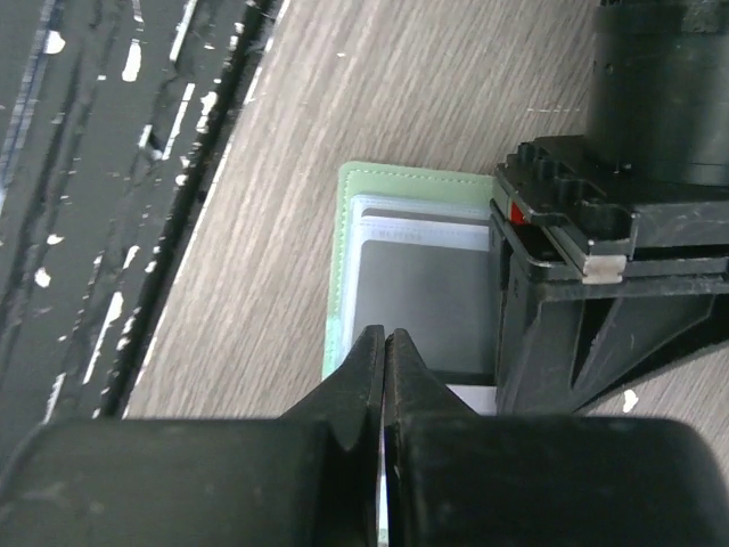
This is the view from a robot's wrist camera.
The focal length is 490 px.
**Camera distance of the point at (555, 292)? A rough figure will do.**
12 cm

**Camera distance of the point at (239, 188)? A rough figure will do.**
19 cm

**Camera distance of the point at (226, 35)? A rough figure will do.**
18 cm

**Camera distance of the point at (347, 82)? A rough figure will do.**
18 cm

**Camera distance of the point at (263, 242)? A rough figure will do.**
19 cm

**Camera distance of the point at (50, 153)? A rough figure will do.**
19 cm

